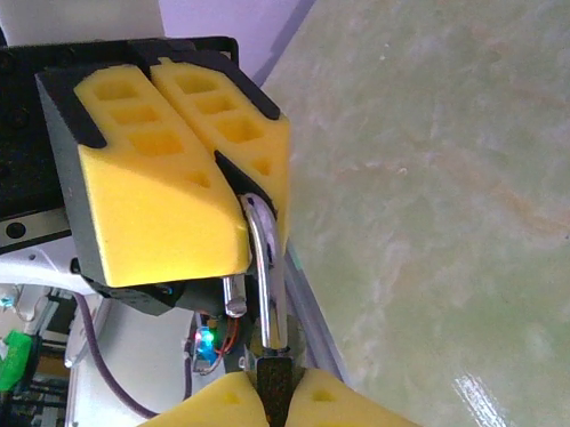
the surface at <279, 142> distance to camera	0.108m
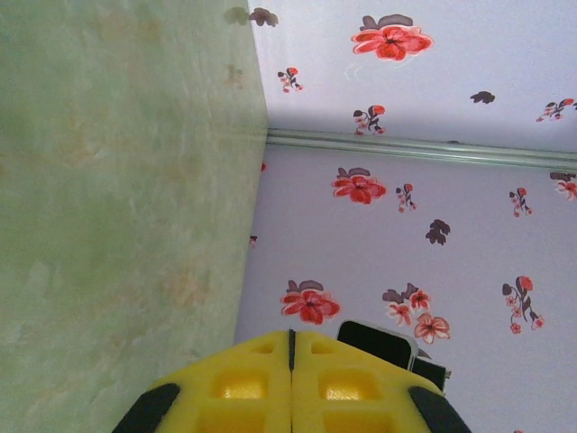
the surface at <178, 49> distance to camera	0.296m
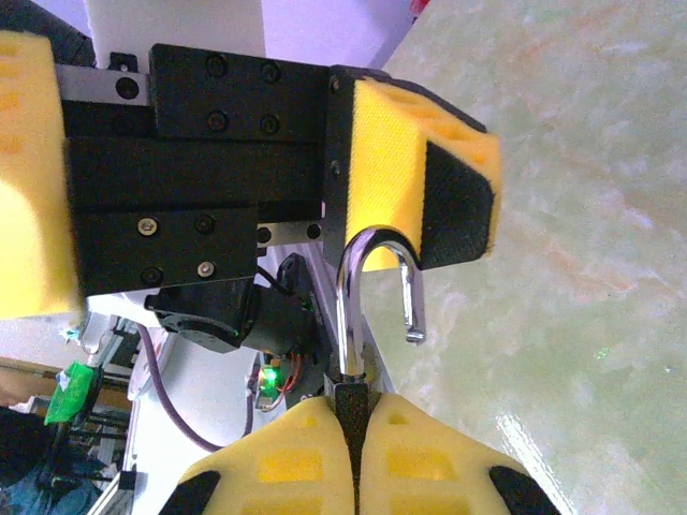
the surface at <195, 177> distance to camera	0.124m
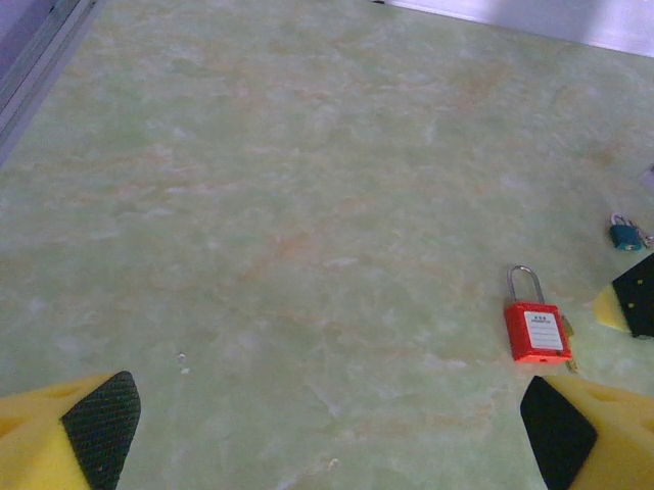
the surface at <434, 198> distance to camera	0.402m
